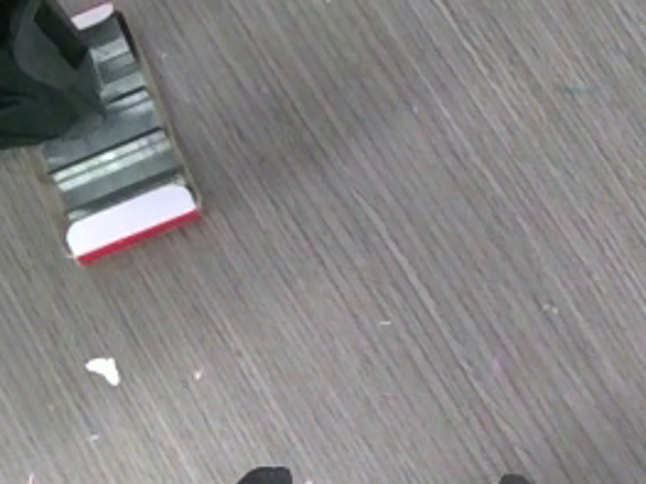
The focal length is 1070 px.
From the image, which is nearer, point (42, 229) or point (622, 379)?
point (622, 379)

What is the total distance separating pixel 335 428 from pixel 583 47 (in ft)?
0.450

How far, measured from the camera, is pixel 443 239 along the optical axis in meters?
0.313

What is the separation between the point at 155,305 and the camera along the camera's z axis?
0.315 meters

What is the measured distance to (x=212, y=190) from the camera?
0.323 meters

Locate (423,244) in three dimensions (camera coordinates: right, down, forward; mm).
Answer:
(30, 1, 313)

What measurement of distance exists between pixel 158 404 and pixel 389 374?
0.067 m

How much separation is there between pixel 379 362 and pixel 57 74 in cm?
11.5

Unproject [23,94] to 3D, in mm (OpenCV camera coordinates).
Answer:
(-73, -35, 272)

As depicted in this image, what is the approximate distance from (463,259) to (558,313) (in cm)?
3.2

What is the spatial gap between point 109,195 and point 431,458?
0.395 feet

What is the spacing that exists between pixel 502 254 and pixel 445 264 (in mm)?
17

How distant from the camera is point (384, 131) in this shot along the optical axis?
323 millimetres

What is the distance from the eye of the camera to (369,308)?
1.016 feet

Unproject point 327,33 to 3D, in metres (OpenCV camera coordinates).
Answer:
(0.002, -0.062, 0.333)

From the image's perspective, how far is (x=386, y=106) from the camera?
32.5 centimetres

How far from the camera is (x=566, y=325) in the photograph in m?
0.304

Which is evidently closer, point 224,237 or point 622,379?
point 622,379

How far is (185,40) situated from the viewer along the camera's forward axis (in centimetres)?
33.6

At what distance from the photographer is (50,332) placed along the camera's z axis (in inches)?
12.39
